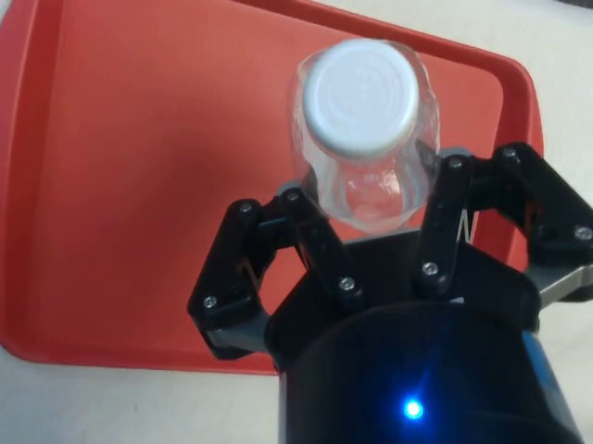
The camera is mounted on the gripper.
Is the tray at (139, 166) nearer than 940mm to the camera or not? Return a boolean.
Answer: true
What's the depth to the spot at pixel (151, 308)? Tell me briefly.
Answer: 391mm or so.
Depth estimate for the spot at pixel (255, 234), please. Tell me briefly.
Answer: 186mm or so.
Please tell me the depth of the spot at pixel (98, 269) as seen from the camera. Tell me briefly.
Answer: Maybe 377mm.
